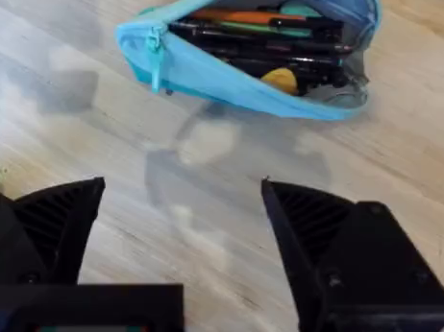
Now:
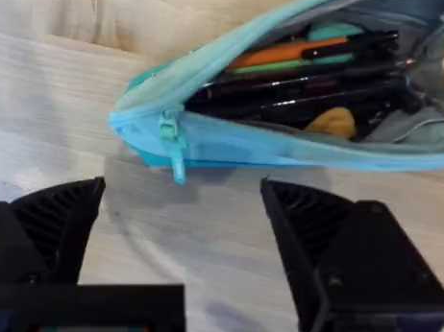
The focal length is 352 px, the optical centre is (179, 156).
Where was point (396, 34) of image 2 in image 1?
[341, 24]
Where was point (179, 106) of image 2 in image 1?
[163, 25]
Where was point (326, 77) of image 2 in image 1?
[282, 43]
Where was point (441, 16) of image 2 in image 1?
[369, 15]
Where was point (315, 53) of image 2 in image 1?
[279, 22]
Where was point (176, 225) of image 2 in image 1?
[146, 134]
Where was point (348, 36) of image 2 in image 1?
[307, 17]
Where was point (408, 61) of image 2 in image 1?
[345, 47]
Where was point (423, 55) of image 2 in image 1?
[358, 46]
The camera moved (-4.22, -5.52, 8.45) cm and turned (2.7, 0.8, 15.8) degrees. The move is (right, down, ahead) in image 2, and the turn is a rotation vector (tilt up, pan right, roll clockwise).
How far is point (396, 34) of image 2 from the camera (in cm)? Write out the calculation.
Match in image 1: (341, 24)
Lens distortion: small
With the camera's turn undone = (341, 24) rotated by (-2.7, -0.8, -15.8) degrees = (293, 6)
Parallax in x = 293 - 396 = -103 px
Pixels from centre = 293 - 179 = 114 px
Depth = (focal length × move right - pixels from centre × move ahead) / parallax = (352 × (-4.22) - 114 × 8.45) / (-103) = (-1485.44 - 963.3) / (-103) = -2448.74 / (-103) = 23.8 cm
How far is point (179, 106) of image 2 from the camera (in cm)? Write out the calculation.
Match in image 1: (163, 25)
Lens distortion: small
With the camera's turn undone = (163, 25) rotated by (-2.7, -0.8, -15.8) degrees = (126, 53)
Parallax in x = 126 - 179 = -53 px
Pixels from centre = 126 - 179 = -53 px
Depth = (focal length × move right - pixels from centre × move ahead) / parallax = (352 × (-4.22) - (-53) × 8.45) / (-53) = (-1485.44 - (-447.85)) / (-53) = -1037.59 / (-53) = 19.6 cm
